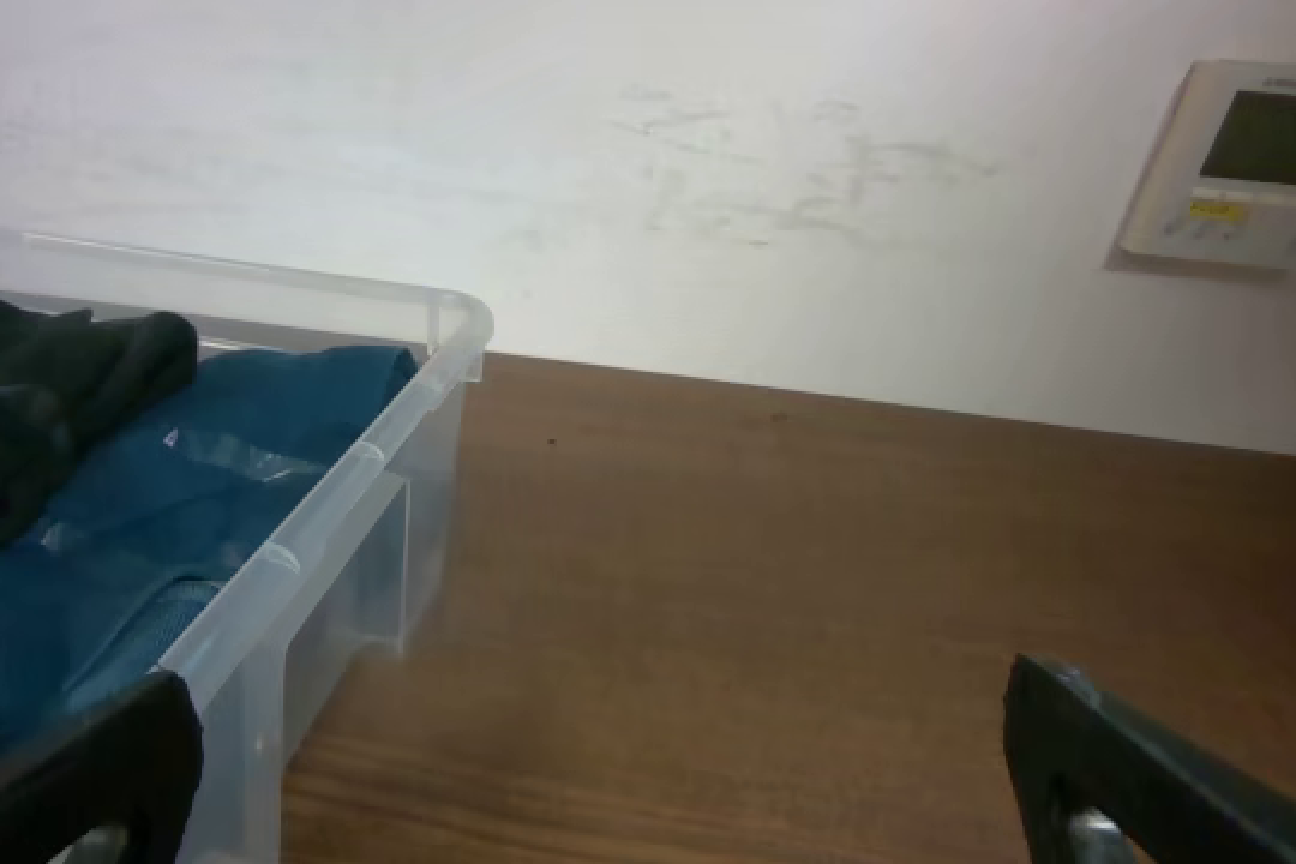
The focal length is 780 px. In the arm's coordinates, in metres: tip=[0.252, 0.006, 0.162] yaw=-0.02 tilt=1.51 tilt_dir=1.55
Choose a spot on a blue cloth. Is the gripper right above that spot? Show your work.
Blue cloth: at (18, 632)
Spot straight below the gripper: below the image
Offset right in the image ≈ -0.139 m
Offset up in the image ≈ 0.085 m
Image right, in the arm's axes = (cos(yaw), sin(yaw)) = (cos(-0.02), sin(-0.02)) = (1.000, -0.020)
Image up, in the arm's axes = (-sin(yaw), cos(yaw)) = (0.020, 1.000)
Move = offset right · image right + offset up · image up = -0.139 · (1.000, -0.020) + 0.085 · (0.020, 1.000) = (-0.137, 0.088) m
New position = tip + move = (0.252, 0.006) + (-0.137, 0.088) = (0.115, 0.094) m
Distance to move = √((-0.137)² + 0.088²) = 0.163 m
Lined up (within 0.02 m)? 0.163 ≥ 0.02, so no
